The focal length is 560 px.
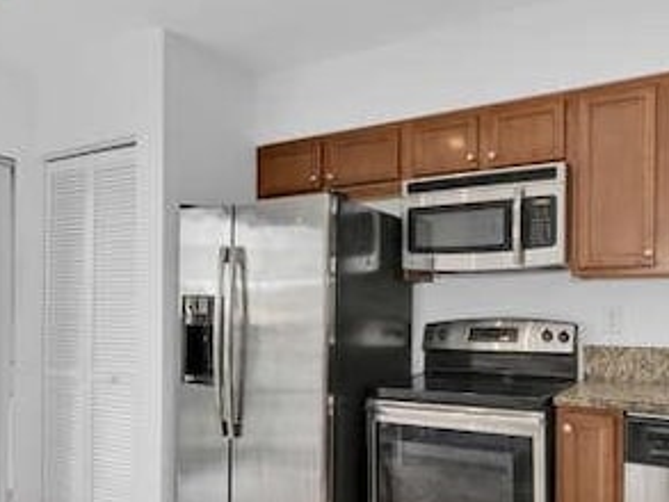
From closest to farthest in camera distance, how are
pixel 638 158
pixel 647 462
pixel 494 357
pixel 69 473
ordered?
pixel 647 462 → pixel 638 158 → pixel 494 357 → pixel 69 473

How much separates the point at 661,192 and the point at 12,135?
349cm

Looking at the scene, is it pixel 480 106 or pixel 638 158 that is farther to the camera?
pixel 480 106

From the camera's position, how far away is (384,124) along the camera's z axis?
3.13m

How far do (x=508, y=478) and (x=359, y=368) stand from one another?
0.83m

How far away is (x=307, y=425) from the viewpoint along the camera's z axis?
96.1 inches

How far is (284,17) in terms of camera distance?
2996 millimetres

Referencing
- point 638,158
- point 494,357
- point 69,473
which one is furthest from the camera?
point 69,473

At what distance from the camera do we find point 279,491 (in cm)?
249

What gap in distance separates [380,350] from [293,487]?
0.77 m

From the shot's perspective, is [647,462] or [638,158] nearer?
[647,462]

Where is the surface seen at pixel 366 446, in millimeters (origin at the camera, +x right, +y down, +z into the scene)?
(162, 934, 2559)

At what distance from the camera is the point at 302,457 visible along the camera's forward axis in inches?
96.1

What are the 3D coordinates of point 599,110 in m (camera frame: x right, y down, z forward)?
(1.18, -0.60, 2.49)

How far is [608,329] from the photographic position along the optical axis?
257cm

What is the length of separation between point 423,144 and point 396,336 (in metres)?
1.00

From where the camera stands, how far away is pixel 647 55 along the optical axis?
2462mm

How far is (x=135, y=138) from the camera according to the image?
3190 mm

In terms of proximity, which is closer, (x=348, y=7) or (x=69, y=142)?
(x=348, y=7)

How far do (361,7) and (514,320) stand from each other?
5.59 ft

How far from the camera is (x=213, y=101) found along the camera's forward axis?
3.38m

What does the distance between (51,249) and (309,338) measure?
1.94 m

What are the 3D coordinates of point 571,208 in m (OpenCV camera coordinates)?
(1.08, -0.17, 2.48)
